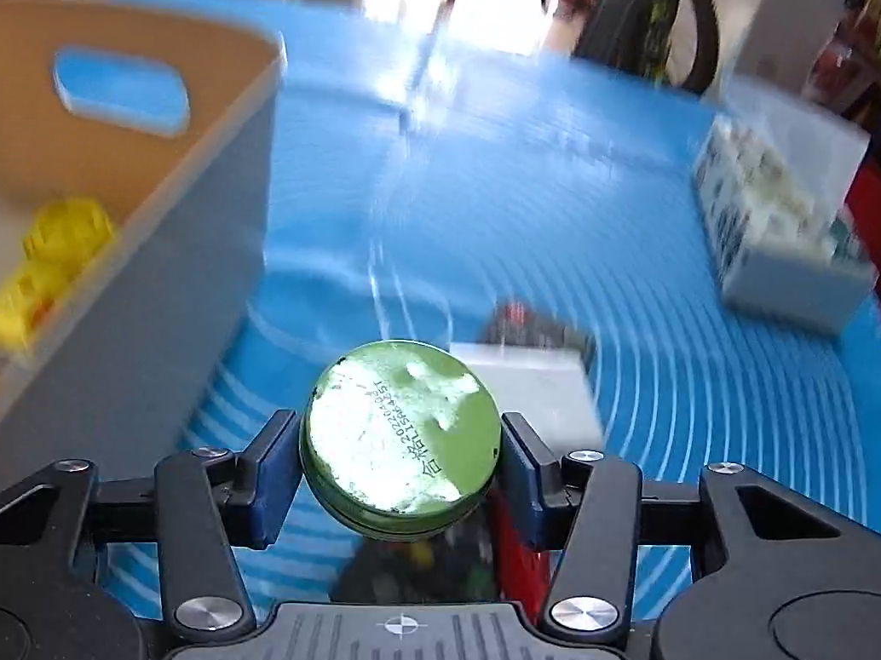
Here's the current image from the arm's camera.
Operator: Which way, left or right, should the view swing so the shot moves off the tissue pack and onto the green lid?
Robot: left
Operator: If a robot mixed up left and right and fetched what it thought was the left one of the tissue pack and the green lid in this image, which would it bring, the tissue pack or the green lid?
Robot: the tissue pack
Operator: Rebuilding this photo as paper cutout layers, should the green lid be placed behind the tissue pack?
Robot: no
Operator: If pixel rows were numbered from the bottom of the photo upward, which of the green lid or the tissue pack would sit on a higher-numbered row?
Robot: the tissue pack
